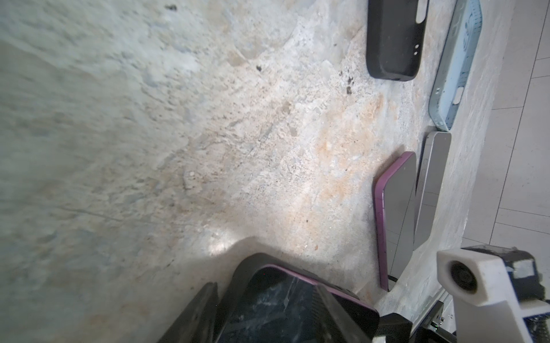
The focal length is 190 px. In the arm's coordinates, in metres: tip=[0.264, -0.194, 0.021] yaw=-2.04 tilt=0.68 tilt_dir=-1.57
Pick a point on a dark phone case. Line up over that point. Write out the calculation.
Dark phone case: at (394, 31)
Going straight down, the gripper lands at: (258, 288)
Offset right in the image ≈ 0.131 m
Offset up in the image ≈ 0.149 m
Image right, in the arm's axes = (cos(yaw), sin(yaw)) = (cos(-2.04), sin(-2.04)) = (-0.452, -0.892)
Image up, in the arm's axes = (-sin(yaw), cos(yaw)) = (0.892, -0.452)
Move = offset right × image right + offset up × image up = 0.131 × (-0.452, -0.892) + 0.149 × (0.892, -0.452) = (0.074, -0.184) m
Target = tip + move = (0.264, -0.194) + (0.074, -0.184) = (0.338, -0.378) m
Length of the move = √(0.074² + (-0.184)²) = 0.198 m
Lined up to begin with (within 0.02 m)? 0.198 ≥ 0.02, so no
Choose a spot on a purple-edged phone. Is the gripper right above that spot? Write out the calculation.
Purple-edged phone: at (394, 188)
Going straight down, the gripper lands at: (258, 288)
Offset right in the image ≈ 0.154 m
Offset up in the image ≈ 0.030 m
Image right, in the arm's axes = (cos(yaw), sin(yaw)) = (cos(-2.04), sin(-2.04)) = (-0.452, -0.892)
Image up, in the arm's axes = (-sin(yaw), cos(yaw)) = (0.892, -0.452)
Move = offset right × image right + offset up × image up = 0.154 × (-0.452, -0.892) + 0.030 × (0.892, -0.452) = (-0.043, -0.151) m
Target = tip + move = (0.264, -0.194) + (-0.043, -0.151) = (0.221, -0.345) m
Length of the move = √((-0.043)² + (-0.151)²) = 0.157 m
Lined up (within 0.02 m)? 0.157 ≥ 0.02, so no
